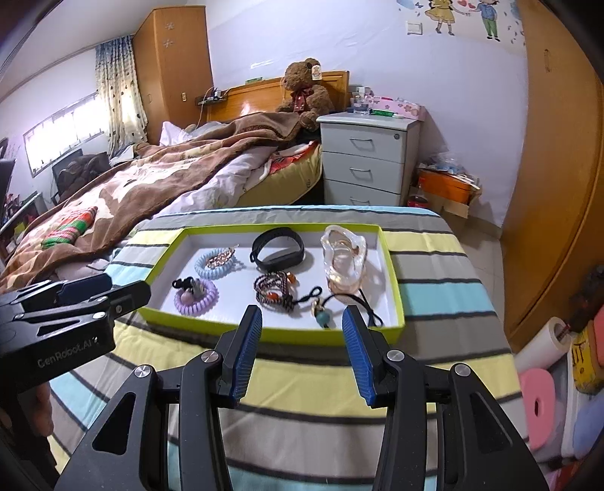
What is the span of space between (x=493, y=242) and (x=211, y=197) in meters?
1.45

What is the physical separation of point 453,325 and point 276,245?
239 mm

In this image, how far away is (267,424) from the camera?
144 mm

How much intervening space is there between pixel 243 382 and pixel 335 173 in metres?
1.06

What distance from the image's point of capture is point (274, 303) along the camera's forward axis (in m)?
0.23

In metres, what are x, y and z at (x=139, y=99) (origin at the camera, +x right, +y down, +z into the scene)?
(-1.774, -1.694, 1.669)

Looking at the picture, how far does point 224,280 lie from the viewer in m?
0.27

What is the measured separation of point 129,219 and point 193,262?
438mm

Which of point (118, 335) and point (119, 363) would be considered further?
point (118, 335)

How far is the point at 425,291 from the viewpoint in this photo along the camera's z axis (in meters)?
0.23

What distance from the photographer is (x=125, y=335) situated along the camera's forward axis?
0.21 meters

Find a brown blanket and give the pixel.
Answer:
(159, 181)

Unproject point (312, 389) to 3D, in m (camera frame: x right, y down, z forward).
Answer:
(0.010, 0.111, 0.166)

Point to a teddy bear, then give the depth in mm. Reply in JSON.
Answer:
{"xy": [306, 91], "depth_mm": 1002}

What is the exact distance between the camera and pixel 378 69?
0.97 metres

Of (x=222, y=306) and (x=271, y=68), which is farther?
(x=271, y=68)

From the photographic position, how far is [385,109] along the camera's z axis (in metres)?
0.96

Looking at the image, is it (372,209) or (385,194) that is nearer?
(372,209)

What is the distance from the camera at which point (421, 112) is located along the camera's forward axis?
90.6 cm
